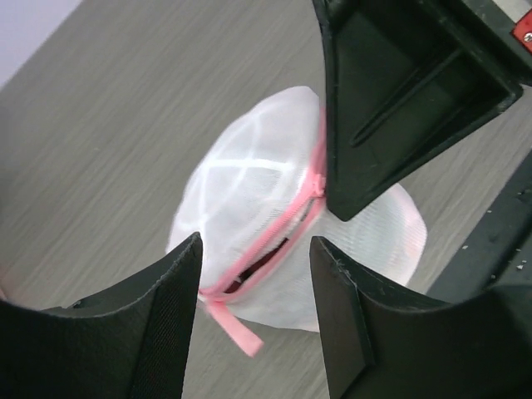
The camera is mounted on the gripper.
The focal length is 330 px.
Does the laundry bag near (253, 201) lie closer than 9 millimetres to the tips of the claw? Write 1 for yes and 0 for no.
0

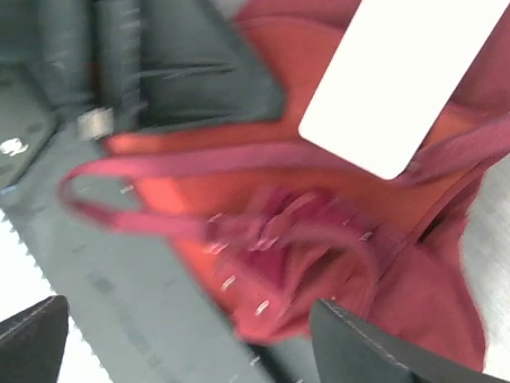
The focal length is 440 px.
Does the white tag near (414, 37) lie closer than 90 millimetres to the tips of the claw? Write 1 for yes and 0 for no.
0

